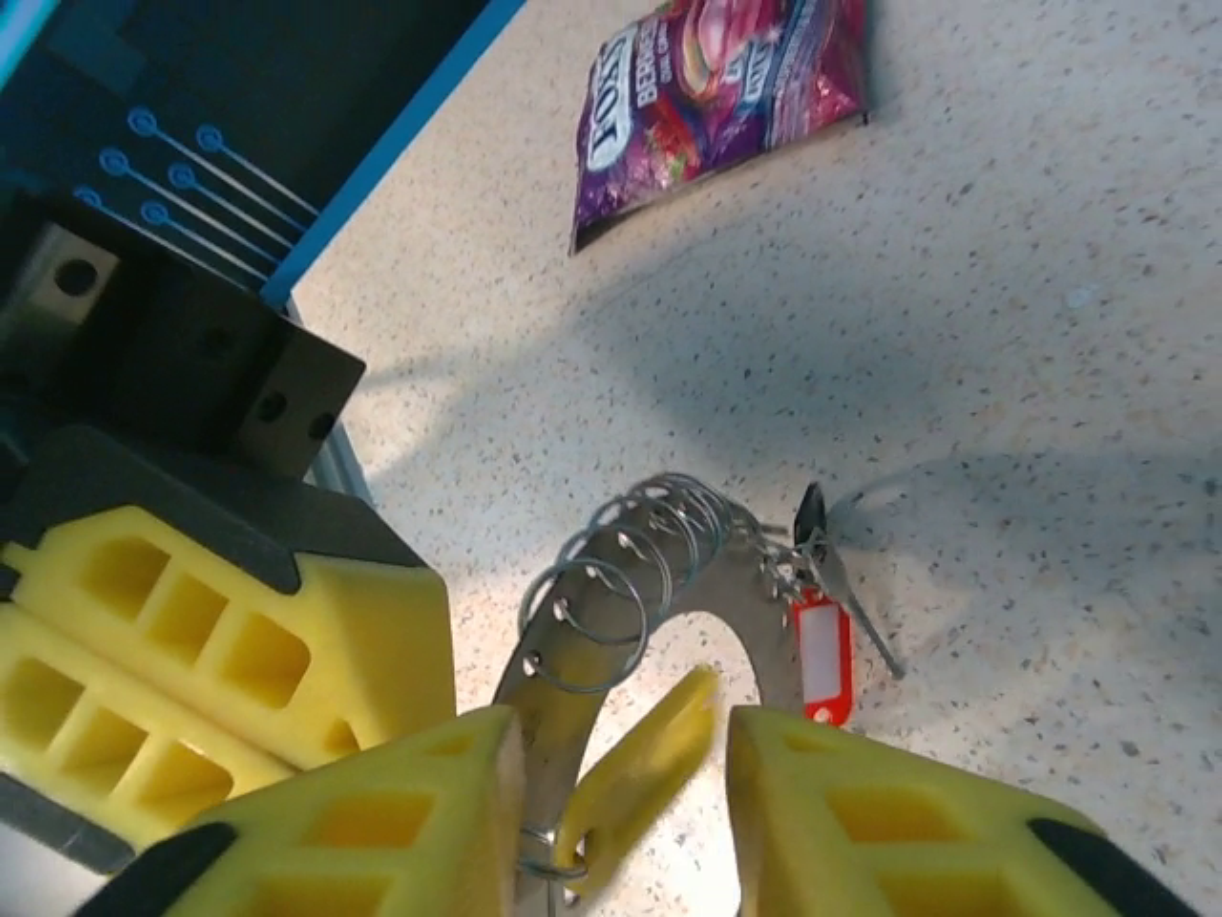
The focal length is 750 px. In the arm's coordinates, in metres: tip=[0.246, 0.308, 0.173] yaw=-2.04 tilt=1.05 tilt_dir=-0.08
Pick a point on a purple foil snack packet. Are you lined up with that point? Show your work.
Purple foil snack packet: at (726, 77)
Spot straight below the gripper: (932, 800)
Error right in the picture ≈ -0.024 m
Error up in the picture ≈ 0.292 m
Picture right, in the arm's axes = (cos(yaw), sin(yaw)) = (cos(-2.04), sin(-2.04)) = (-0.452, -0.892)
Picture up, in the arm's axes = (-sin(yaw), cos(yaw)) = (0.892, -0.452)
Move = error right × picture right + error up × picture up = -0.024 × (-0.452, -0.892) + 0.292 × (0.892, -0.452) = (0.271, -0.111) m
New position = tip + move = (0.246, 0.308) + (0.271, -0.111) = (0.517, 0.197) m
Distance to move = √(0.271² + (-0.111)²) = 0.293 m
Lined up (within 0.02 m)? 0.293 ≥ 0.02, so no
